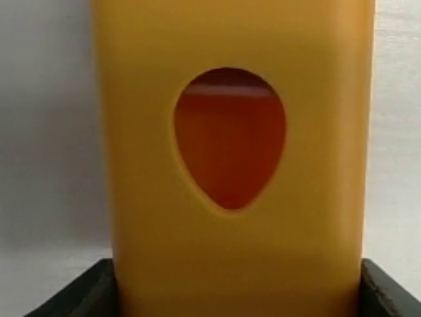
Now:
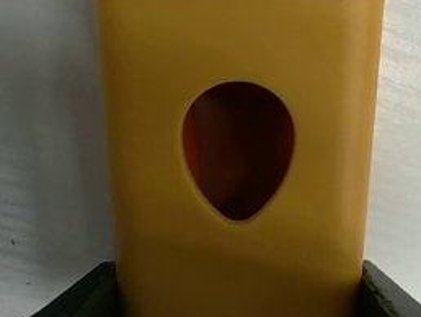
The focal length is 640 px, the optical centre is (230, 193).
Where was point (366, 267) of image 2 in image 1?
on the gripper
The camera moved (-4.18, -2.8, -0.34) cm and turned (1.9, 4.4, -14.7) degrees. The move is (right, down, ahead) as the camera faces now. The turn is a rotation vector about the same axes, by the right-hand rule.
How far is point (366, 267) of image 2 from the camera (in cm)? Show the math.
Match in image 1: it moves with the camera, so can't triangulate
Depth by eye ≈ 13.7 cm
